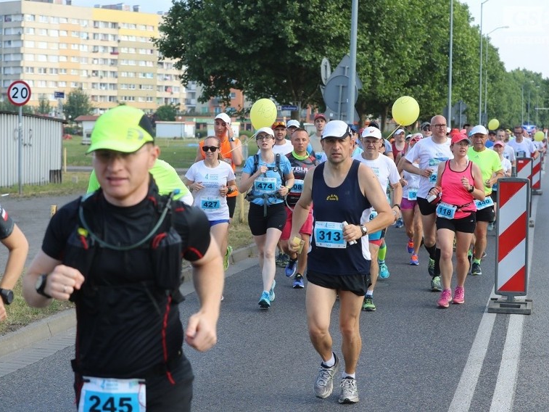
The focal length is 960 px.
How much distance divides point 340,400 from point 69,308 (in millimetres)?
3656

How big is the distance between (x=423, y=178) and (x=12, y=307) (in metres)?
5.30

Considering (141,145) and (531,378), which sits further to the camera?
(531,378)

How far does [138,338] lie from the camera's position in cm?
331

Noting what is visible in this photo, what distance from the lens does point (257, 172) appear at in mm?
10152

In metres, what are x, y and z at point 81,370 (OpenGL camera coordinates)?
(-0.69, -0.58, -3.42)

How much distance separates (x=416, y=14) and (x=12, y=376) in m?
35.8

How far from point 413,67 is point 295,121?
27.8 m

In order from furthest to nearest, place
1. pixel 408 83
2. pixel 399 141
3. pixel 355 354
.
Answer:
pixel 408 83
pixel 399 141
pixel 355 354

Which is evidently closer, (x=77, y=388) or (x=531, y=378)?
(x=77, y=388)

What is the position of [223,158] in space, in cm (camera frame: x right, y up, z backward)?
(-62, 58, -1168)

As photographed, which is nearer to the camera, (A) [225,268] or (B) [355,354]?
(B) [355,354]

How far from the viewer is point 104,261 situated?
3243 millimetres

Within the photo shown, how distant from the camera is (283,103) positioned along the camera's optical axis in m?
35.1

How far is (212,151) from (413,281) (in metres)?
3.34

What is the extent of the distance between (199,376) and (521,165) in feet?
51.2

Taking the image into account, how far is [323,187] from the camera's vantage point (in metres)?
6.31

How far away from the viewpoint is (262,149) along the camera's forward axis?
1035cm

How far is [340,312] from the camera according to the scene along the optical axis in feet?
20.3

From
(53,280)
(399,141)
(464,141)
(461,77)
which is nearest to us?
(53,280)

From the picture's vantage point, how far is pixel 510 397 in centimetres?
635

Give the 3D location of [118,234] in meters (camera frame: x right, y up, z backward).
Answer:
(-0.52, -0.10, -3.23)

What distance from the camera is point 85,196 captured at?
3.36 metres
